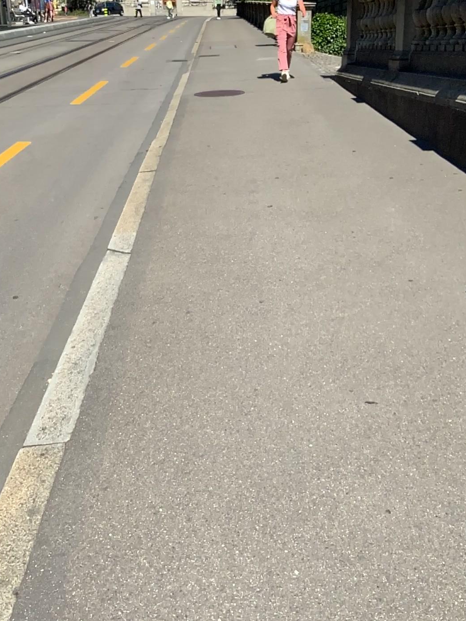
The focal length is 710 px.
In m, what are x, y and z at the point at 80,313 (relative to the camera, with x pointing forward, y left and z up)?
(3.36, 0.71, -0.01)

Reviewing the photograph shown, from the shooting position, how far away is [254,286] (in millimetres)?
3370

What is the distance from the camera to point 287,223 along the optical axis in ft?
13.6

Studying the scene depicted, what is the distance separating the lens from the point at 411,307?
308 cm

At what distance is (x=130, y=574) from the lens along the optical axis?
1.79 metres

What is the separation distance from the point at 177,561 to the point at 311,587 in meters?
0.34

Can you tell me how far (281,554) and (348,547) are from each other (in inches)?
6.7

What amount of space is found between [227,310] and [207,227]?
1.15 meters

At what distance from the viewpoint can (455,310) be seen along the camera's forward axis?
9.96 ft

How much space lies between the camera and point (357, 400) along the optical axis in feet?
8.00

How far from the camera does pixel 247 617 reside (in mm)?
1648

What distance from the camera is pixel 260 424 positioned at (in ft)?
7.73

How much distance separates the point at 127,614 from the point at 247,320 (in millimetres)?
1552

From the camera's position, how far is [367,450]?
218 cm

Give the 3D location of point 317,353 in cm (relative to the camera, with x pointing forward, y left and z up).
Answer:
(276, -33, -17)

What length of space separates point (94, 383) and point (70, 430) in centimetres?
33

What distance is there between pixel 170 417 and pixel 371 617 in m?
1.01

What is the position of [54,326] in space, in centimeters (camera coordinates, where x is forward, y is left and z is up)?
(335, 83, -8)
